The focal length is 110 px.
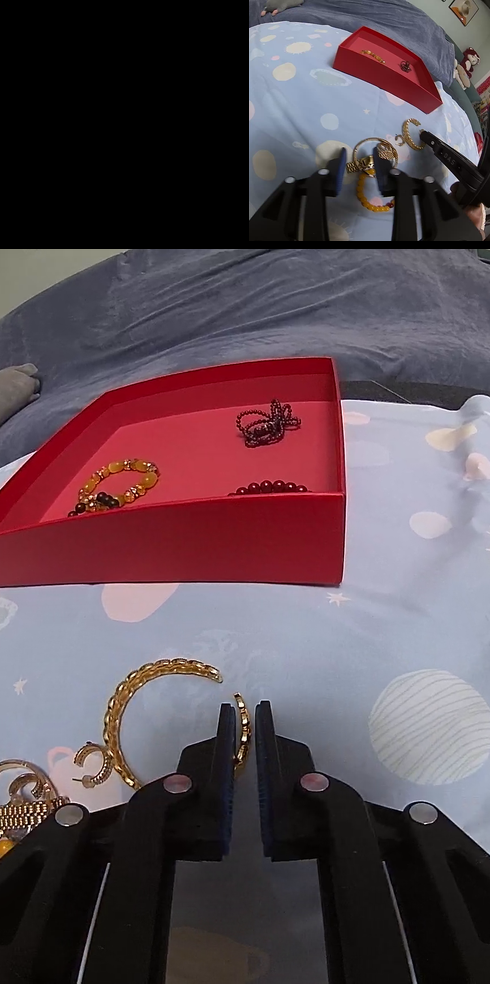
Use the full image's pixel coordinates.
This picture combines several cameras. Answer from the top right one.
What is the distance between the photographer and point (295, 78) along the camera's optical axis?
0.144m

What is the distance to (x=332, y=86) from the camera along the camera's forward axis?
0.551 feet

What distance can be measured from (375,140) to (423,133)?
10.2 cm

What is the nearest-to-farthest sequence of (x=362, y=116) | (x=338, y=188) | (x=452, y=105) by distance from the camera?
(x=338, y=188)
(x=362, y=116)
(x=452, y=105)

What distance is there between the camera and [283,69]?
0.140 meters

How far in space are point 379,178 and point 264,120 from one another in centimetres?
14.5

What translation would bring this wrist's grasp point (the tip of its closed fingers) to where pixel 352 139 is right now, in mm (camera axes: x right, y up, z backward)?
(-10, 10, -12)

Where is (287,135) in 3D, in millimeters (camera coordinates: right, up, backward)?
(-93, -18, -105)

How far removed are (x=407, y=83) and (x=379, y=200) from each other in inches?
7.58

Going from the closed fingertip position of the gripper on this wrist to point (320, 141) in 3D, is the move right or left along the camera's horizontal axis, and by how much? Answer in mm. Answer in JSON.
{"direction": "left", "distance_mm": 45}

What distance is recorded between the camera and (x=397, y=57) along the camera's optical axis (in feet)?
1.170

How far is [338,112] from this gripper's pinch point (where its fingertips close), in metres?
0.059

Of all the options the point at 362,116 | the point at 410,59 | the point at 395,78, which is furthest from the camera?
the point at 410,59

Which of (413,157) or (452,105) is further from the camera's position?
(452,105)

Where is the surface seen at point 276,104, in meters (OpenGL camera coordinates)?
(-0.121, 0.021, -0.113)

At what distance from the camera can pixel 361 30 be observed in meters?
0.297

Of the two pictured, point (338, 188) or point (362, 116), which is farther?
point (362, 116)

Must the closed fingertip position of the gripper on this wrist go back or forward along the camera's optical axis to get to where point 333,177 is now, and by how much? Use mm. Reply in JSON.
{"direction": "back", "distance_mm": 57}

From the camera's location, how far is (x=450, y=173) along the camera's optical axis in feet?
0.664

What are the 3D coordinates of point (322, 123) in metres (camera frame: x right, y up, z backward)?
(-0.058, -0.004, -0.133)

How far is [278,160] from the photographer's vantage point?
8.8cm

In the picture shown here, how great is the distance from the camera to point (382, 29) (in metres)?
0.721

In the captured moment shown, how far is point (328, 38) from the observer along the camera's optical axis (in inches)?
9.68

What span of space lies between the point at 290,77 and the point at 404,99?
0.218 meters

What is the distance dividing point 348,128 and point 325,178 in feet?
0.276

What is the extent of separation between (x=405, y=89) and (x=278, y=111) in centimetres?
21.4

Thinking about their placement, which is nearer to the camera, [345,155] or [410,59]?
[345,155]
